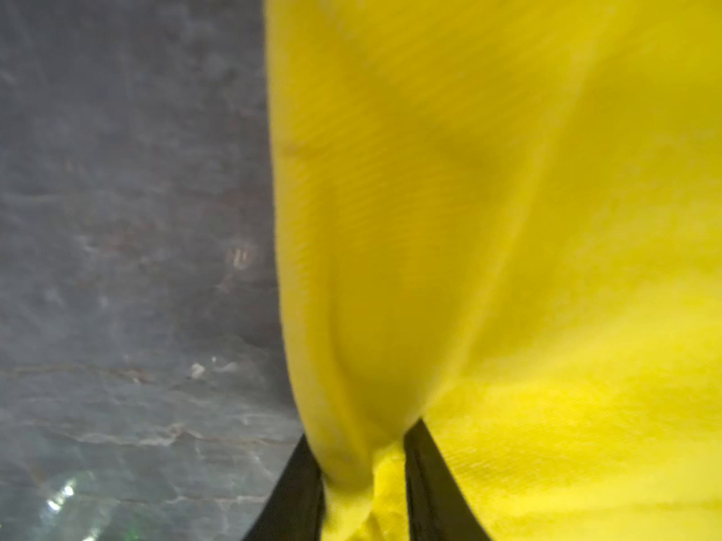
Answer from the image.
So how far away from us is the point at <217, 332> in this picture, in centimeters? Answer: 8.3 cm
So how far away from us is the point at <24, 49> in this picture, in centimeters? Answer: 5.2 cm
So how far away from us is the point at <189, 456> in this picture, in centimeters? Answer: 10.9 cm
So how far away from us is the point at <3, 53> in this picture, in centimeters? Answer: 5.2 cm
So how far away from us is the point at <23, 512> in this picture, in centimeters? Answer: 12.5 cm
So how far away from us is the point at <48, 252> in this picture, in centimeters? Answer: 7.0 cm
